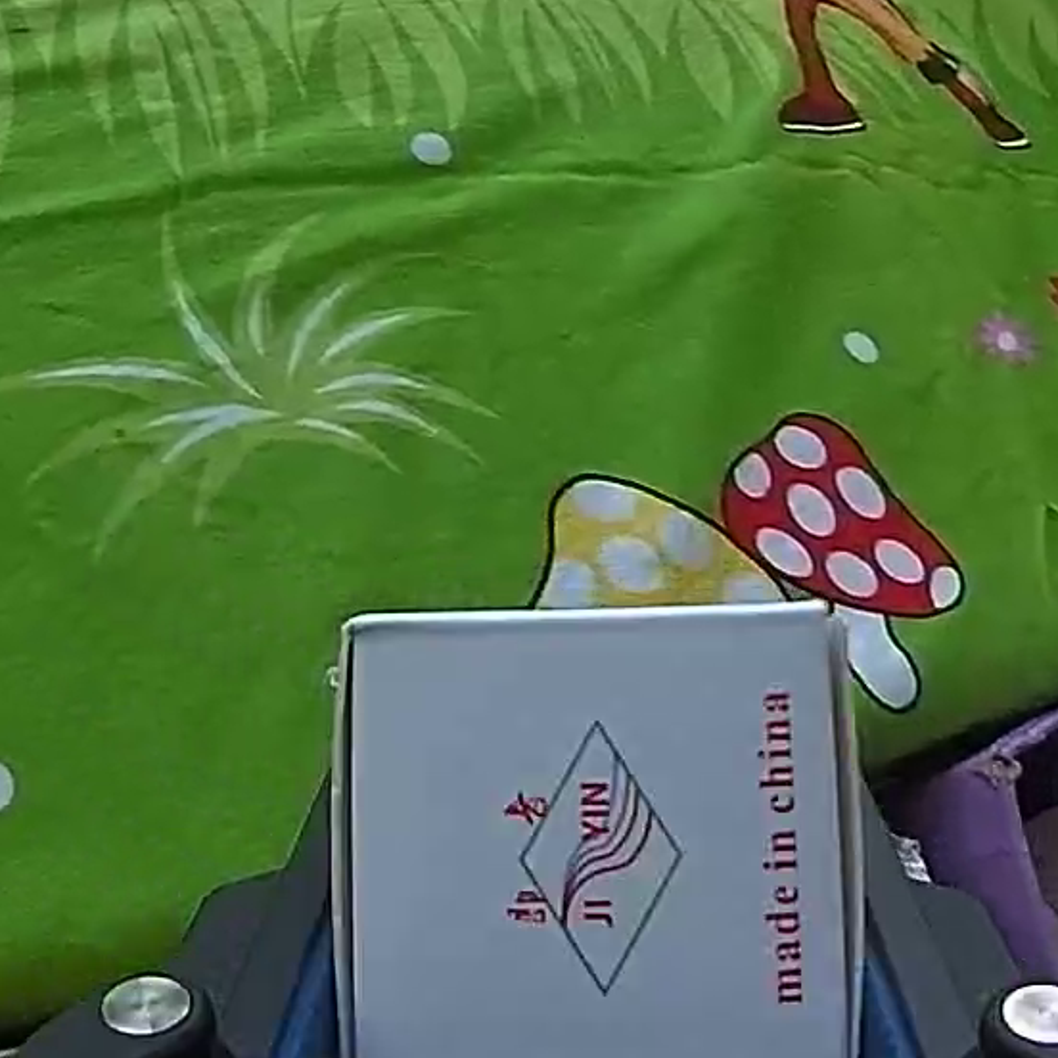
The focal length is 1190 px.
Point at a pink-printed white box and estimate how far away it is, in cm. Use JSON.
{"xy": [593, 823], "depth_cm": 8.7}
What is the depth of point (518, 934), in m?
0.084
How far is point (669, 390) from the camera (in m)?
0.269
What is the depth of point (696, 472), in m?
0.260
